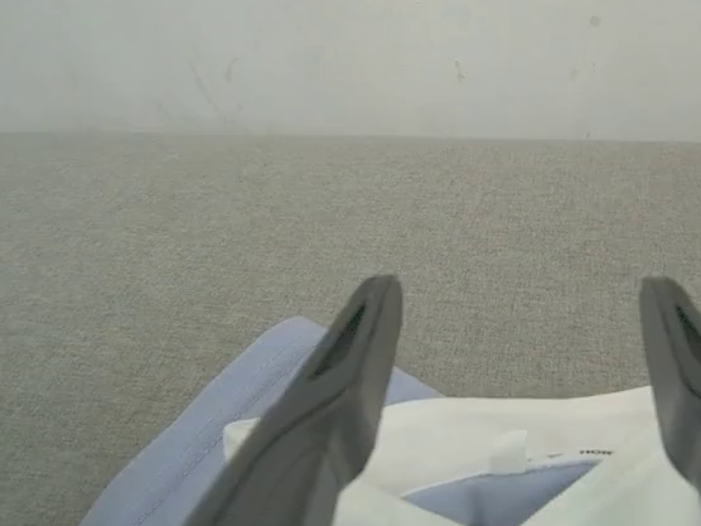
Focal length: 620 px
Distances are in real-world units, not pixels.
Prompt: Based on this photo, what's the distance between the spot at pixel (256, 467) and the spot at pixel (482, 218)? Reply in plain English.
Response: Around 28.5 cm, point to point.

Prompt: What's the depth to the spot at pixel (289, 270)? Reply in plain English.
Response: Around 33.7 cm.

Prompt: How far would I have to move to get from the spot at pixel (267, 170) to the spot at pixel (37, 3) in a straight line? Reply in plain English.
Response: Around 37.5 cm.

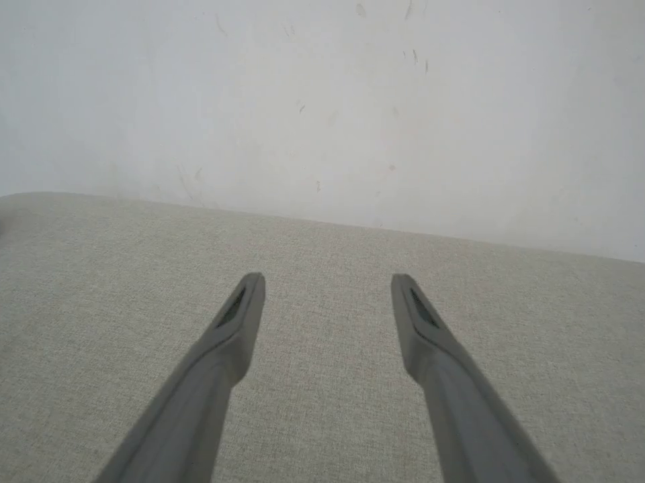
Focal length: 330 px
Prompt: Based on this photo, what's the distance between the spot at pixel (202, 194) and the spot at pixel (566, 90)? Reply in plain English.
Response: Around 60.9 cm, point to point.

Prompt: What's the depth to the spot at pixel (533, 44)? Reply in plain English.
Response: Around 40.7 cm.

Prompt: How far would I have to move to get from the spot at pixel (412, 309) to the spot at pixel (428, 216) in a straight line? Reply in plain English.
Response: Around 51.7 cm.

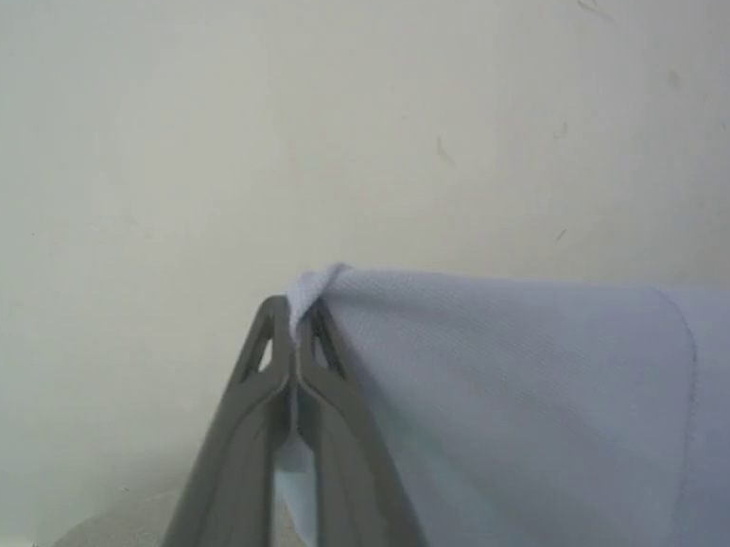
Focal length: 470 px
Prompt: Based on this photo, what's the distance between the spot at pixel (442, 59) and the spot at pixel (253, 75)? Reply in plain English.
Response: Around 14.8 cm, point to point.

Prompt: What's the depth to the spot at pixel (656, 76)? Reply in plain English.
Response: Around 37.9 cm.

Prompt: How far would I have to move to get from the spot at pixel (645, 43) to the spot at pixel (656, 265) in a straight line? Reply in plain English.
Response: Around 21.7 cm.

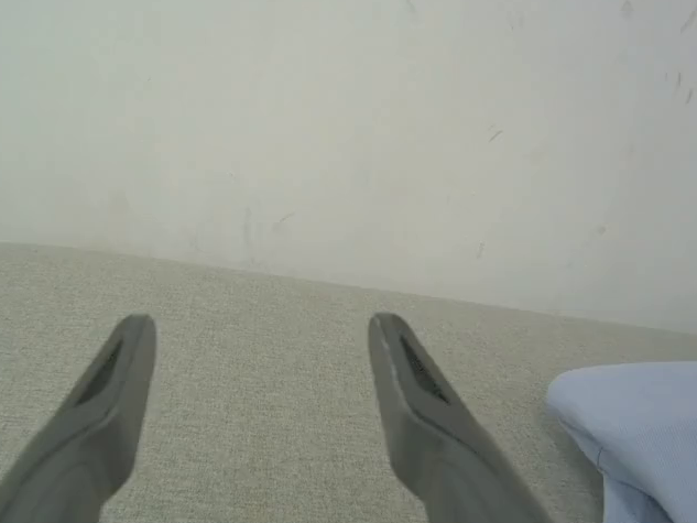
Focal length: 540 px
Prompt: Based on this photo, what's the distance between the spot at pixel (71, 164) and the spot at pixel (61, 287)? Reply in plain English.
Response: Around 21.7 cm, point to point.

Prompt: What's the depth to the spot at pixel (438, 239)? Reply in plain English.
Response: Around 62.3 cm.

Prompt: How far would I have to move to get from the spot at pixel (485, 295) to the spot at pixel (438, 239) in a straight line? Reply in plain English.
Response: Around 9.9 cm.

